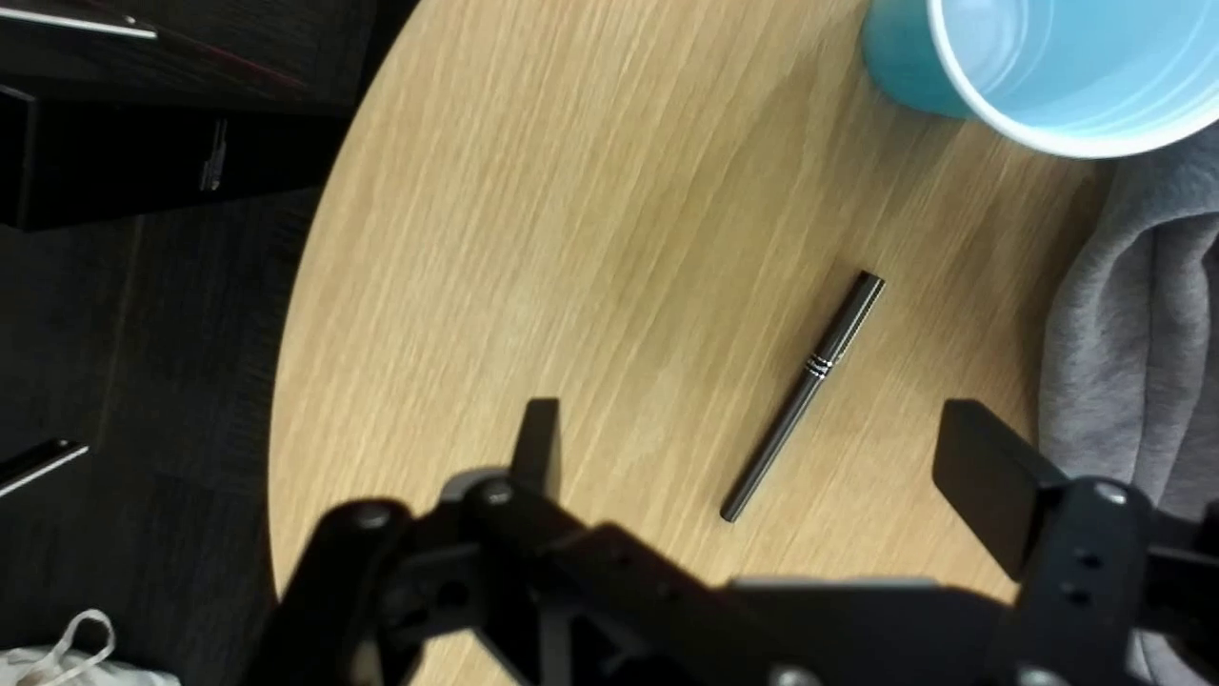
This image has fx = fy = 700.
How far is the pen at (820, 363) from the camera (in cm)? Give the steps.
Actual size ≈ 13.4 cm
Opposite edges: (726, 520), (875, 274)
Apparent size = √((875 − 726)² + (520 − 274)²) = 288 px
Distance from the camera = focal length × actual size ÷ apparent size = 700 × 13.4 ÷ 288 = 32.6 cm
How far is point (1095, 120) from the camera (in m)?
0.21
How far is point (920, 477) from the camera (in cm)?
33.6
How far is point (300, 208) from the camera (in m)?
1.05
